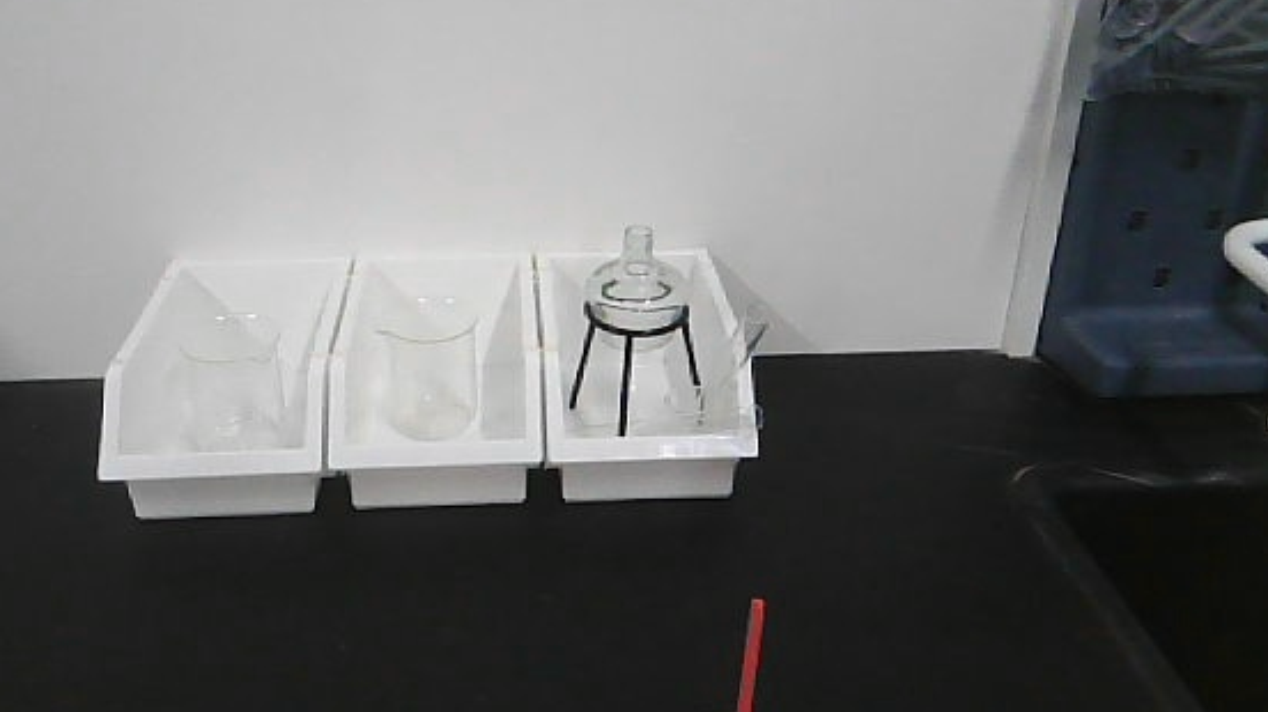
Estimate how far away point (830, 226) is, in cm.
100.5
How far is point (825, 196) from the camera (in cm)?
99.1
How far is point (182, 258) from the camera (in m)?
0.98
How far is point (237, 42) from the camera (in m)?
0.92
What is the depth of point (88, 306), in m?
1.01
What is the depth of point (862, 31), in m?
0.94
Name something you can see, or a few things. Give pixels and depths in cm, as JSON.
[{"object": "round glass flask", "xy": [639, 304], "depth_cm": 89.9}, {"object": "blue pegboard drying rack", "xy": [1191, 141], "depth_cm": 96.7}, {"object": "white faucet pipe", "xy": [1241, 244], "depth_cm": 83.9}]
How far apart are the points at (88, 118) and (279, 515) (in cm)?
37.0
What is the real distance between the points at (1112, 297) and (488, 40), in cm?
61.1
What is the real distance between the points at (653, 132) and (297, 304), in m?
0.34
